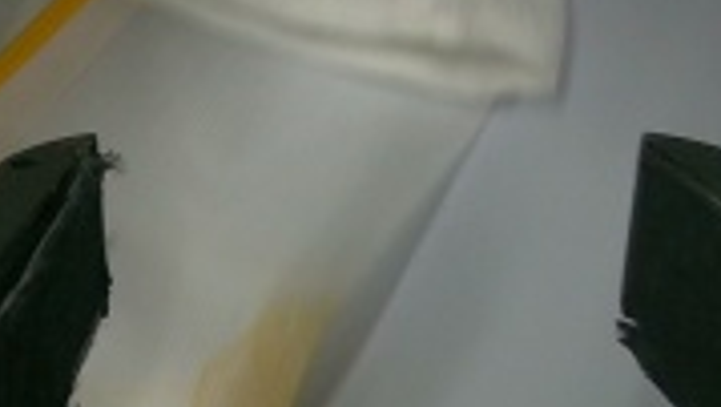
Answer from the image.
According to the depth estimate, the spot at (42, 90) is 18.9cm from the camera.
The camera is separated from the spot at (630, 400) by 16.7cm.
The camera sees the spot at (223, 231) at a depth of 17.6cm.
